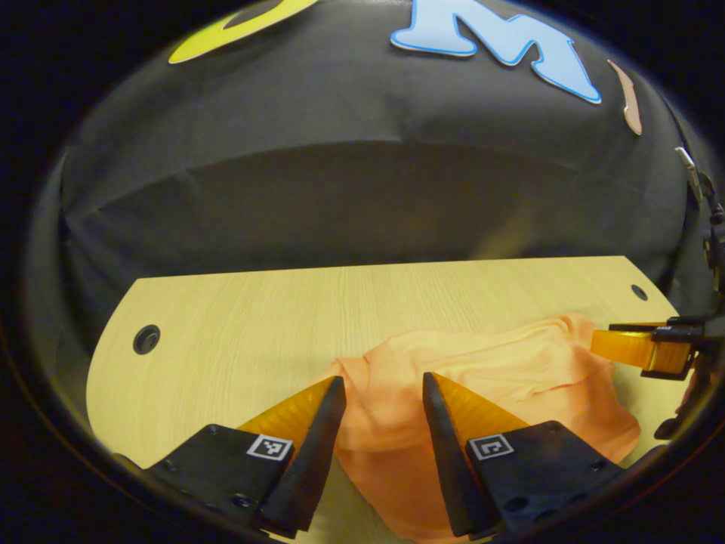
**how far is the point at 457,393 from the point at 309,414 in real life
A: 3.5 cm
B: 7.5 cm**
B

**depth check: the point at 208,291 beyond the point at 309,414?
A: Yes
B: No**
A

**What distance is the point at 457,393 from the camera at?
A: 6.0 cm
B: 10.4 cm**
B

**The point at 188,338 — depth?
A: 23.4 cm
B: 13.0 cm**
A

